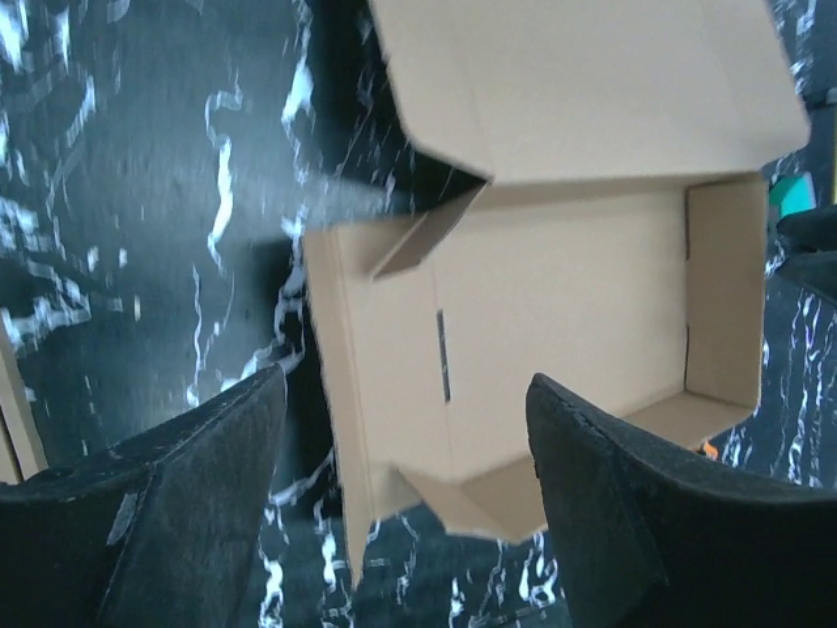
Q1. Is the gripper going to be short of the small cardboard box at pixel x=617, y=124 even after moving 100 mm in the direction it points?
A1. yes

Q2. How far left or right should I steer the arm to line up with the small cardboard box at pixel x=617, y=124? Give it in mm.
A2. right 127 mm

